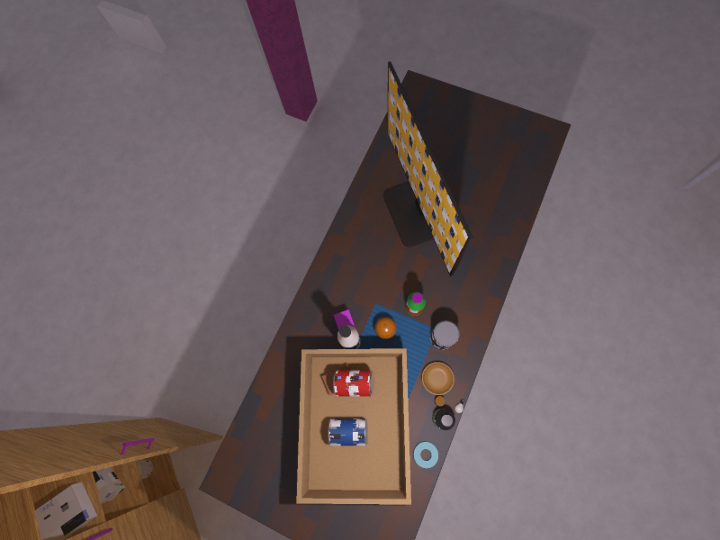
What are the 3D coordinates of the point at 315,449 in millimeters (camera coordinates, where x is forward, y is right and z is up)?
(1312, -131, -530)

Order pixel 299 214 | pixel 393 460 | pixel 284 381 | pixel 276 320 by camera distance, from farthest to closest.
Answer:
1. pixel 299 214
2. pixel 276 320
3. pixel 284 381
4. pixel 393 460

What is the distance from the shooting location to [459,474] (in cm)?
195.5

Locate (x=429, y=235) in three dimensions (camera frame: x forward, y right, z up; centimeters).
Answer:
(147.2, 23.1, 11.5)

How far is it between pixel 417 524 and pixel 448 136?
1244 millimetres

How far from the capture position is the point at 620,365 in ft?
6.709

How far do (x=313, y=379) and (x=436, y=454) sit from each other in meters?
0.419

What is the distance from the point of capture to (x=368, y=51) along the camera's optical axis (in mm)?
2608

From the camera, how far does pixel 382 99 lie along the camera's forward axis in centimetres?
251.2

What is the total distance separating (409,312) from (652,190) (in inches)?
66.55

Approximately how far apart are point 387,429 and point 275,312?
3.444ft

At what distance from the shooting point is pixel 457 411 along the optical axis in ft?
4.281

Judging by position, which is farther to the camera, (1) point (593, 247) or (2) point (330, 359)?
(1) point (593, 247)

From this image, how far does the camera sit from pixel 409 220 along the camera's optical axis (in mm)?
1491

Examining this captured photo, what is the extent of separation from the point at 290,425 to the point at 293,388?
0.353 ft

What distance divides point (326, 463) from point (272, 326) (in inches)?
38.90

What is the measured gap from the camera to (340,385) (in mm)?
1262

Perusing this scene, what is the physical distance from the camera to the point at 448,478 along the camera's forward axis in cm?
195.4

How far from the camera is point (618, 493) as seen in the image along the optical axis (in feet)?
6.238

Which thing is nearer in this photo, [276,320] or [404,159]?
[404,159]

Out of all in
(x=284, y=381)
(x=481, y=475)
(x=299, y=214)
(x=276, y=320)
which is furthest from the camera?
(x=299, y=214)

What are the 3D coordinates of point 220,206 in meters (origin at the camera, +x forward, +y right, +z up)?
(2.382, -0.744, 0.340)

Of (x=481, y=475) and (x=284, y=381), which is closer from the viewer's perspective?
(x=284, y=381)
